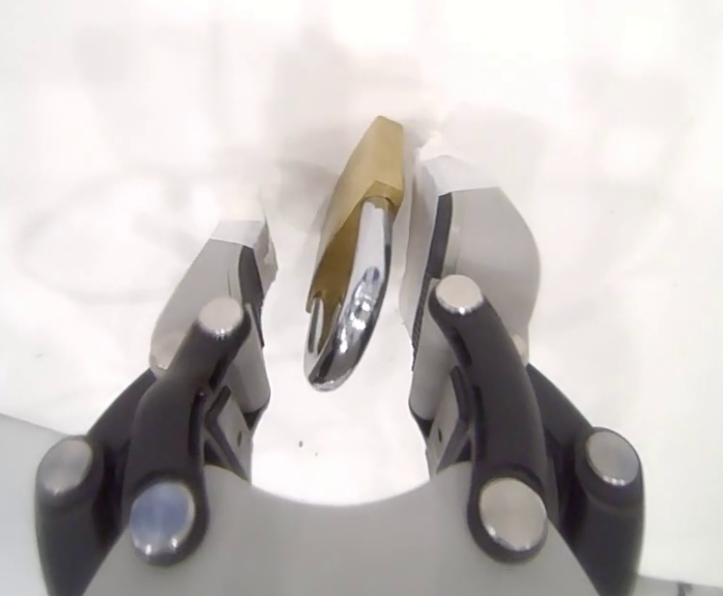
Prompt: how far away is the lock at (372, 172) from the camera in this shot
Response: Around 9.7 centimeters.

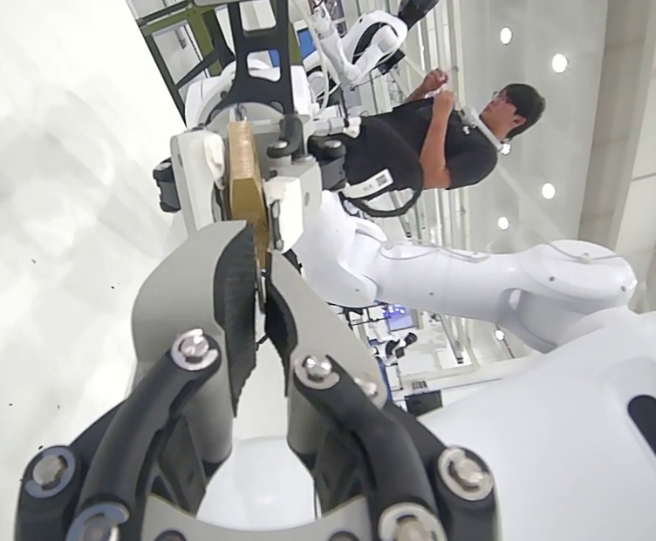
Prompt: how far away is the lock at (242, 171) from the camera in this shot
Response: Around 12.4 centimeters.

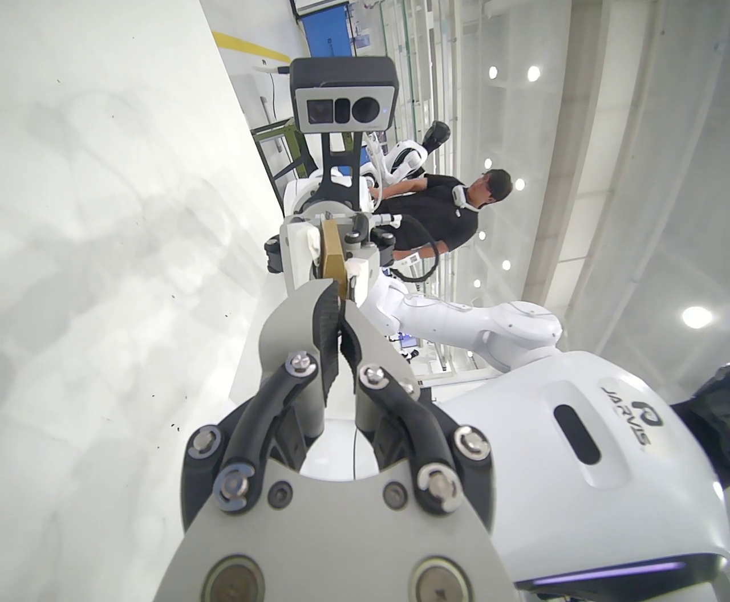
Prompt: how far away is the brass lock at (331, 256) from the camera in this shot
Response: Around 12.1 centimeters.

